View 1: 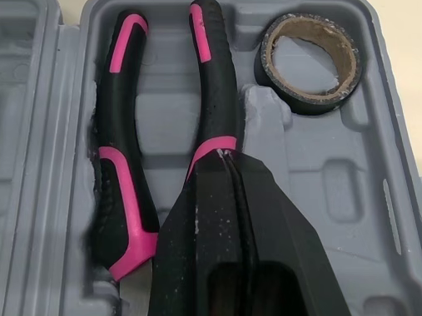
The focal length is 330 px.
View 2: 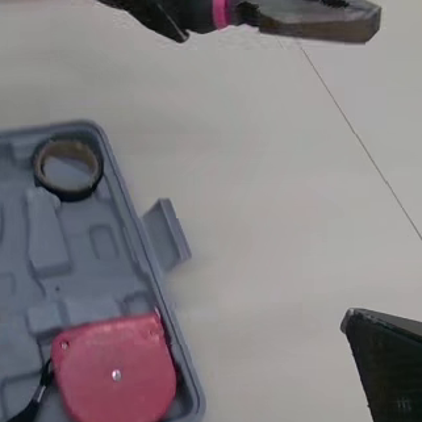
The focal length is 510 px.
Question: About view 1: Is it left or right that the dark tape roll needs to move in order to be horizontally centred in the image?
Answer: left

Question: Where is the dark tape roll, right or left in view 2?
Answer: left

